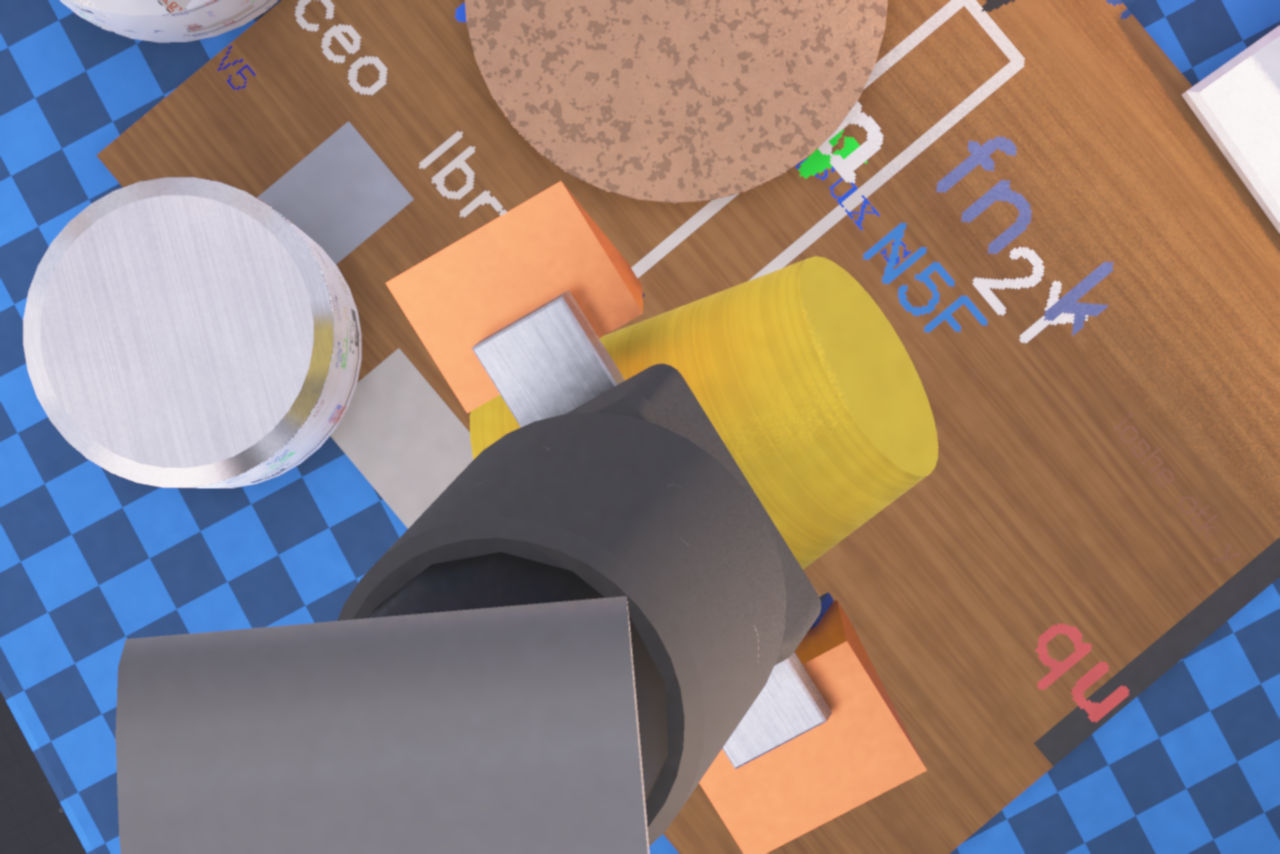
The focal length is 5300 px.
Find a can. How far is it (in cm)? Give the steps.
Position in the image: (191, 336)
Edge pixels: (193, 177), (193, 487)
Span in pixels = 487 - 177 = 310 px
Actual span ≈ 6.6 cm
Depth = focal length × actual span / span in pixels = 5300 × 6.6 / 310 = 112.8 cm
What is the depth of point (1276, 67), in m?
1.230
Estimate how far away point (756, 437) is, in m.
1.089
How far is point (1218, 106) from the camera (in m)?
1.229
